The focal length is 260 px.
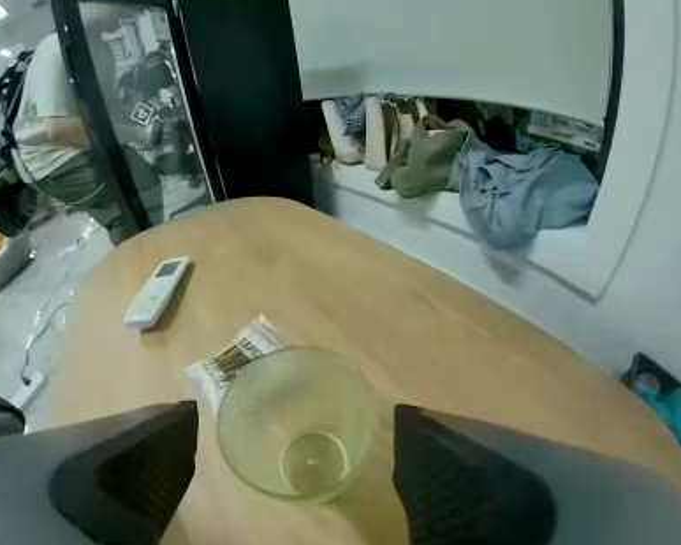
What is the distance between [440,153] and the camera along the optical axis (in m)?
0.688

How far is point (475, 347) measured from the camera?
0.852 feet

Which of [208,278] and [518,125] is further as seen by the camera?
[518,125]

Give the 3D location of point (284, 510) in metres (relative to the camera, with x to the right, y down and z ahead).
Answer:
(-0.033, 0.168, 0.148)

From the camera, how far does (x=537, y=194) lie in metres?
0.576

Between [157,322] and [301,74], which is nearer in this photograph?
[157,322]

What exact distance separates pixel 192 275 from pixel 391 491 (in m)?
0.371

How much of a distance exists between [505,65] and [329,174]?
73.3cm

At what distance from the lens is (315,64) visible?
3.617 feet

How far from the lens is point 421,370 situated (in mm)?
243

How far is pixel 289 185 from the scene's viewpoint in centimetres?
98.0

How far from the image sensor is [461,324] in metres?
0.284

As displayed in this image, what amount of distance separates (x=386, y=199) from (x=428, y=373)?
2.553 feet

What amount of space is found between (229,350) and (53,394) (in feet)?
0.791

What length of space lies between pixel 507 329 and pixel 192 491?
0.334 metres

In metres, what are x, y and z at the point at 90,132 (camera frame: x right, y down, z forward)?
(-0.501, -0.297, 0.366)

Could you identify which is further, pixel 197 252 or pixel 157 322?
pixel 197 252

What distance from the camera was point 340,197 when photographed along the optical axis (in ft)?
3.747

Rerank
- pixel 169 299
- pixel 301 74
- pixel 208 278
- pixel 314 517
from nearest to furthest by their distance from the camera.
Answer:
1. pixel 314 517
2. pixel 169 299
3. pixel 208 278
4. pixel 301 74

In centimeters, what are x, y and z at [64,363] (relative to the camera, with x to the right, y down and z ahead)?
(-35.0, 12.1, 22.5)

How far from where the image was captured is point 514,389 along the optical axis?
219 millimetres

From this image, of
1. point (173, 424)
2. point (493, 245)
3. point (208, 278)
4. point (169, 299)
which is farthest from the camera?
point (493, 245)

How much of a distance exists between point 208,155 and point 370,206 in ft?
2.012
